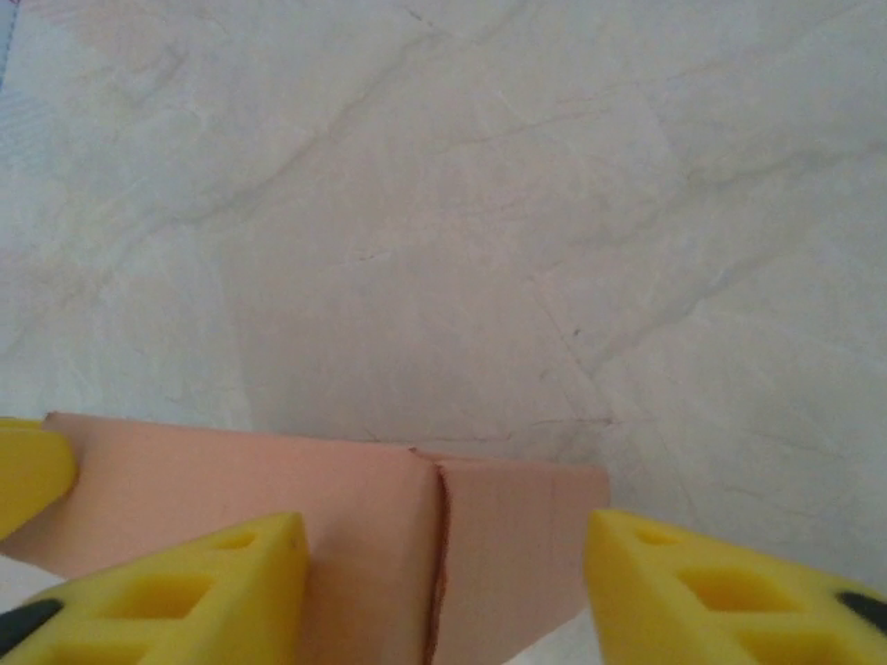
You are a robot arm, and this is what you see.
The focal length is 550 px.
From the camera, how far is the paper box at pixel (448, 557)? Give it in cm. Round it.
10cm
